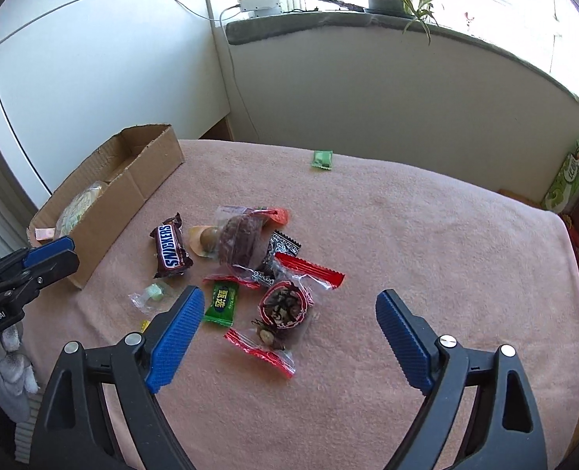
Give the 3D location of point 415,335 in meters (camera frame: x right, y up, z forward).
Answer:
(0.046, -0.037, 0.074)

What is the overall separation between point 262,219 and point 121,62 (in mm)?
503

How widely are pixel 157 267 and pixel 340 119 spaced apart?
0.616 meters

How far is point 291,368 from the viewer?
0.493 feet

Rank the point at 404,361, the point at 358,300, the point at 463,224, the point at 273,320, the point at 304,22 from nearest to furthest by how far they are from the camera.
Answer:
the point at 404,361, the point at 273,320, the point at 358,300, the point at 463,224, the point at 304,22

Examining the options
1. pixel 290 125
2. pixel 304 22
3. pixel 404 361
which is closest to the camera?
pixel 404 361

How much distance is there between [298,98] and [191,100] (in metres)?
0.311

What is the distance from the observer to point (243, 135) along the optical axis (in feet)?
2.634

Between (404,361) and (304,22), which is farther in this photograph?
(304,22)

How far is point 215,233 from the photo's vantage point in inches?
8.65

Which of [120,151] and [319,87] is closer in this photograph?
[120,151]

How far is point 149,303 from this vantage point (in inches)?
7.53

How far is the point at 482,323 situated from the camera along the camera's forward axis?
14.4 centimetres

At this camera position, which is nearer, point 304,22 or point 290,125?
point 304,22

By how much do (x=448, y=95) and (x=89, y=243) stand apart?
0.773 m

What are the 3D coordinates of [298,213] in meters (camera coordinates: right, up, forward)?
(0.009, 0.021, 0.243)

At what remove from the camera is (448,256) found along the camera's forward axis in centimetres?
18.9

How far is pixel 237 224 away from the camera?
0.191m

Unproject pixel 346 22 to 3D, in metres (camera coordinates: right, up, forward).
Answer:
(0.141, 0.516, 0.405)

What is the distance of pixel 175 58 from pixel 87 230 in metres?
0.527

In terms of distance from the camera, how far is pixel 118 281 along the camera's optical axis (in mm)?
208

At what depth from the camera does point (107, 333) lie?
17.0 centimetres

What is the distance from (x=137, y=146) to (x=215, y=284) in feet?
1.111
